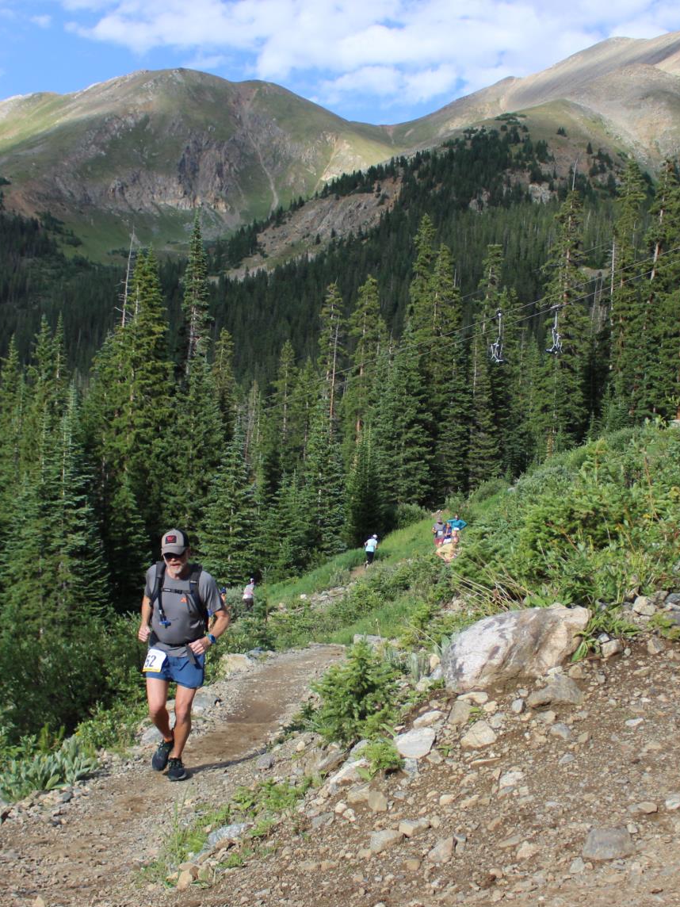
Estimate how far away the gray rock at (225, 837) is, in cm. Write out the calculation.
Endpoints: (205, 846), (250, 826)
Actual size ≈ 37.0 cm
Size in the image = √((250 - 205)² + (846 - 826)²) = 49 px
Focal length ≈ 860 px
Depth = focal length · actual size / size in the image = 860 · 37.0 / 49 = 649.4 cm
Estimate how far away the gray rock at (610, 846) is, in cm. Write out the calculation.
Endpoints: (583, 846), (634, 846)
Actual size ≈ 28.6 cm
Size in the image = 634 - 583 = 51 px
Depth = focal length · actual size / size in the image = 860 · 28.6 / 51 = 482.3 cm
